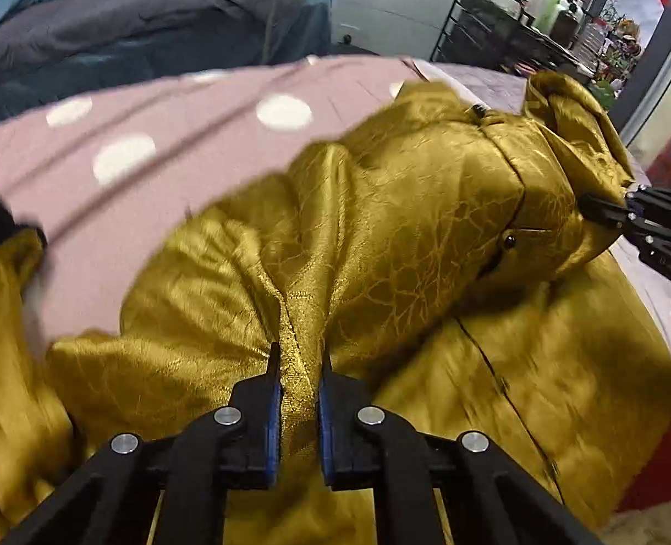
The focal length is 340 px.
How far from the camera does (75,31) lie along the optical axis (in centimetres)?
47.9

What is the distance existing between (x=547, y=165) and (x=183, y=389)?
0.711 feet

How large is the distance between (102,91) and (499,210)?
3.105 feet

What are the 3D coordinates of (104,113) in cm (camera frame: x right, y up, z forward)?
(-27.2, 19.2, 29.9)

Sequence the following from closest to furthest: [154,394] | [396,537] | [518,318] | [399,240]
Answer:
[396,537] < [154,394] < [399,240] < [518,318]

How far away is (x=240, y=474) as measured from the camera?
6.1 centimetres

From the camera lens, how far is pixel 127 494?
0.154ft

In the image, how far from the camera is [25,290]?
17.6cm

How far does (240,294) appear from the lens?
118 millimetres

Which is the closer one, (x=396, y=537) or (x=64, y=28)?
(x=396, y=537)

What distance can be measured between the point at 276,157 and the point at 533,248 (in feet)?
0.815

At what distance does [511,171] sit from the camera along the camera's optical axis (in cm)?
14.6

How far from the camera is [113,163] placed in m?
0.261

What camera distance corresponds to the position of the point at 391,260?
0.451 feet

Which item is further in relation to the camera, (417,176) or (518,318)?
(518,318)

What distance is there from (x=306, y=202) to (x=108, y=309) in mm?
166

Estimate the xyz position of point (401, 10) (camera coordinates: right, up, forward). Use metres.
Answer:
(0.302, 1.048, 1.033)

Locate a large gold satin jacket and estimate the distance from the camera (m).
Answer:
[412, 224], 0.138 m
